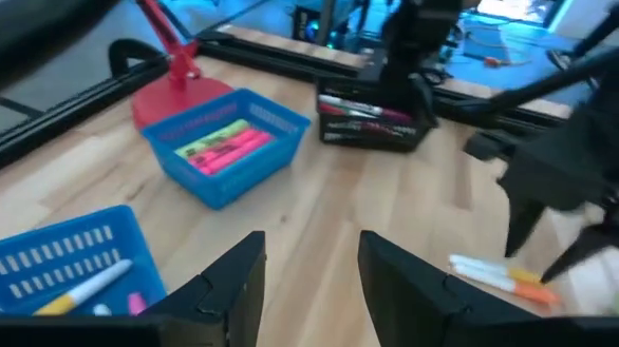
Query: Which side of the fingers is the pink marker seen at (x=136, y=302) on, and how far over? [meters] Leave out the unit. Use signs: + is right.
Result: -0.12
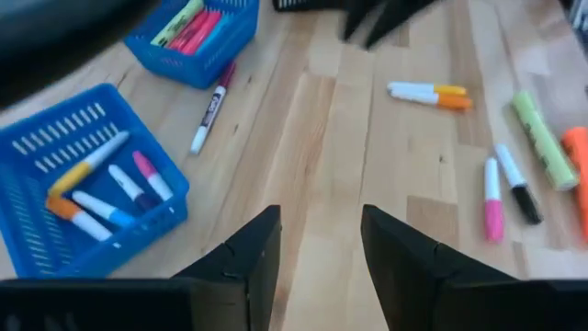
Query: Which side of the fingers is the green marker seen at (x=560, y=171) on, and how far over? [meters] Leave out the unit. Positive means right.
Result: +0.24
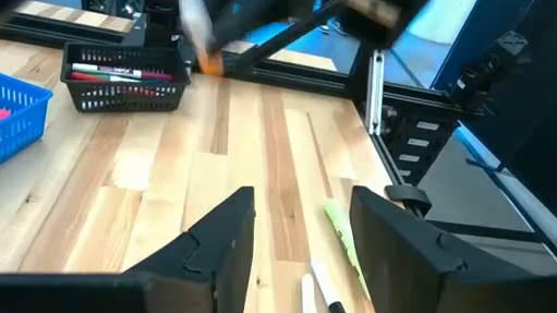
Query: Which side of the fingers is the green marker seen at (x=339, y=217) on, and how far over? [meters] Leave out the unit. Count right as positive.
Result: +0.06
